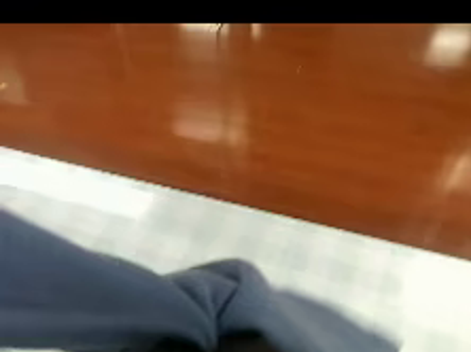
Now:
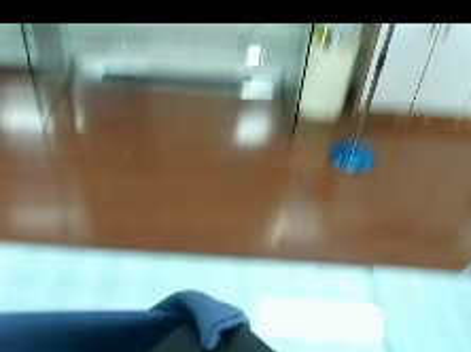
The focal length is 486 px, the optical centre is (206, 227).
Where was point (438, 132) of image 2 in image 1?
out of view
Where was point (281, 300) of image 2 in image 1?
[435, 303]
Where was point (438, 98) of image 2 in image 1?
out of view
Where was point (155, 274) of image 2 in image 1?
[292, 245]
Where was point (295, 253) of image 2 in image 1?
[466, 248]
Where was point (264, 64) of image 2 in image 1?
out of view
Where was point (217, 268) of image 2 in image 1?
[364, 249]
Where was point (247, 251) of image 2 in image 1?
[404, 235]
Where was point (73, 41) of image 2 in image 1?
out of view
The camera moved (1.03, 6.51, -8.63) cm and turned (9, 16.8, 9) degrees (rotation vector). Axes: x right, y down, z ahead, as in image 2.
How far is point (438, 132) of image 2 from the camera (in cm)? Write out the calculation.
In image 1: out of view, so can't triangulate
Depth by eye: about 126.5 cm
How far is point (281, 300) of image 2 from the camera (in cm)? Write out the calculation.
In image 1: (435, 303)
Lens distortion: small
Without the rotation = (435, 303) rotated by (-9, -16.8, -9) degrees = (297, 349)
Shift in y = 349 - 300 = 49 px
Pixels from centre = 349 - 227 = 122 px
Depth = (focal length * move down - pixels from centre * move ahead) / shift = (486 * 6.51 - 122 * (-8.63)) / 49 = (3163.86 - (-1052.86)) / 49 = 4216.72 / 49 = 86.1 cm
